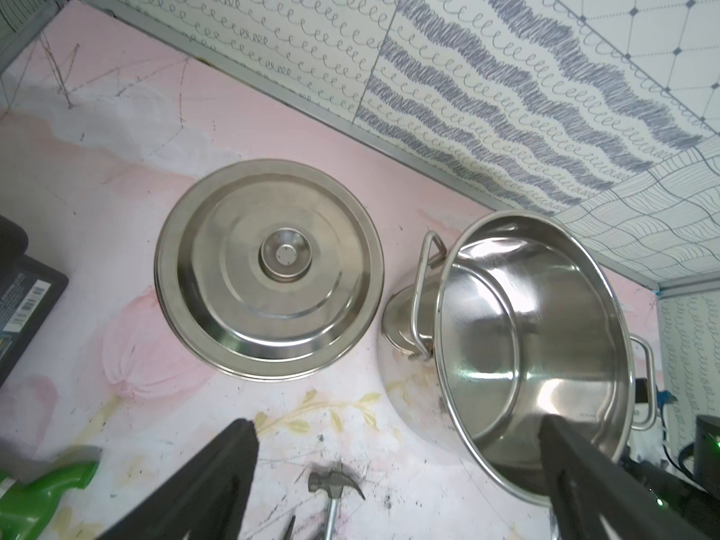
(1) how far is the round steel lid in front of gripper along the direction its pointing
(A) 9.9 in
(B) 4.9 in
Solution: A
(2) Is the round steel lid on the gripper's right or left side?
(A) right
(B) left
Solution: B
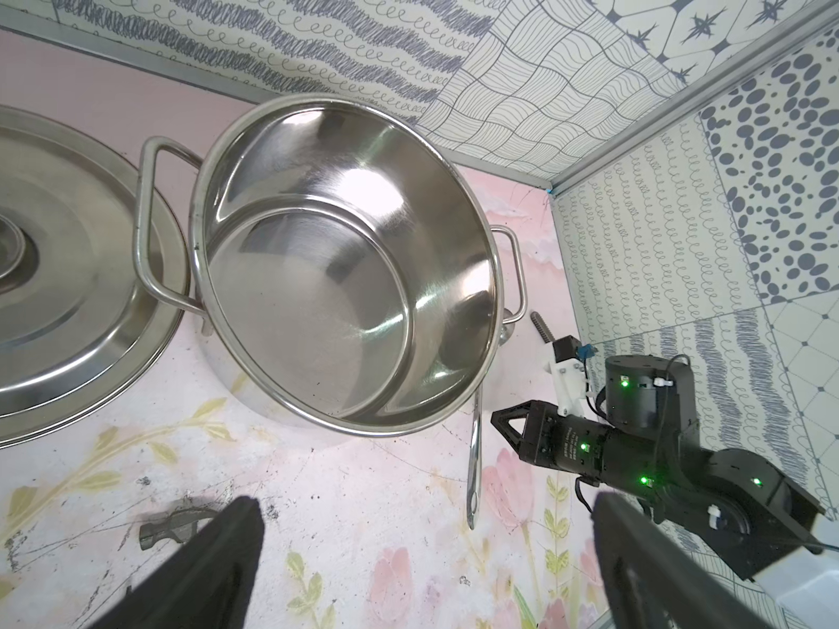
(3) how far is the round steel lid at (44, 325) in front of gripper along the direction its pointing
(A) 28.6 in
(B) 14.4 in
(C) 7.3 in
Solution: C
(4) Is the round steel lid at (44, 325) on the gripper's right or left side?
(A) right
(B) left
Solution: B
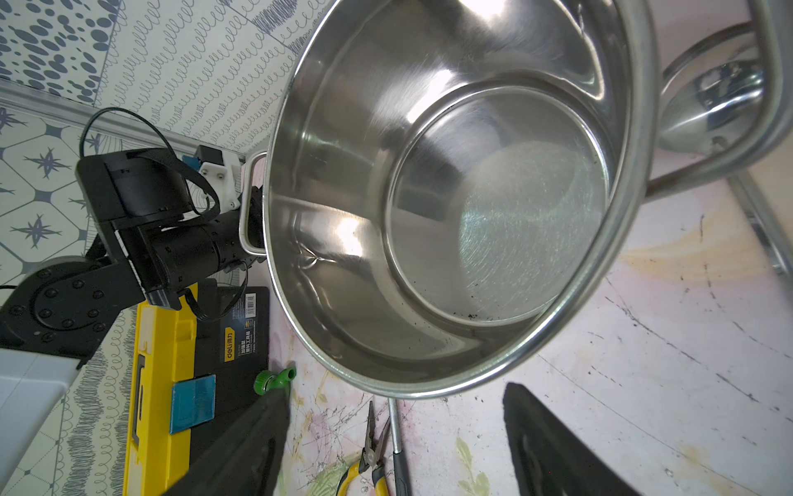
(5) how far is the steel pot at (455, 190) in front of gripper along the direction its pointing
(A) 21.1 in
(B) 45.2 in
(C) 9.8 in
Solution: C
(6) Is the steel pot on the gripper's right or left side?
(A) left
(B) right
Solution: B
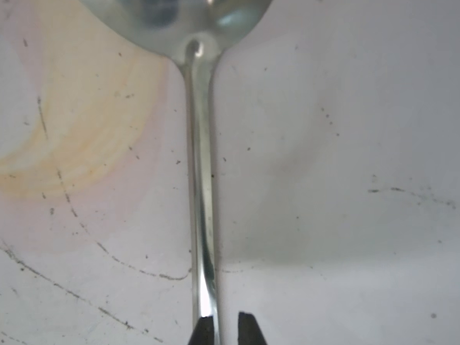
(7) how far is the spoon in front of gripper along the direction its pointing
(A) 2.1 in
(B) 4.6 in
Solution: A
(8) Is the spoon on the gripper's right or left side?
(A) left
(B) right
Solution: A
